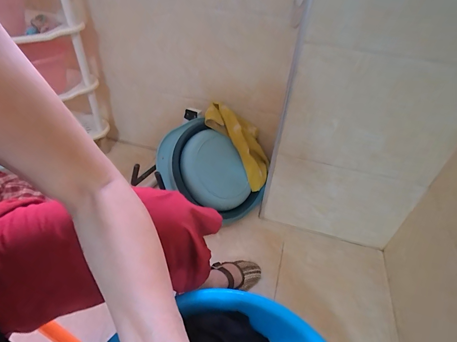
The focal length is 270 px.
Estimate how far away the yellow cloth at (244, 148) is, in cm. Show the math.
Opposite edges: (211, 103), (266, 181)
Physical size ≈ 34.1 cm
Size in pixels = √((266 - 211)² + (181 - 103)²) = 95 px
Depth = focal length · physical size / size in pixels = 270 · 34.1 / 95 = 96.9 cm
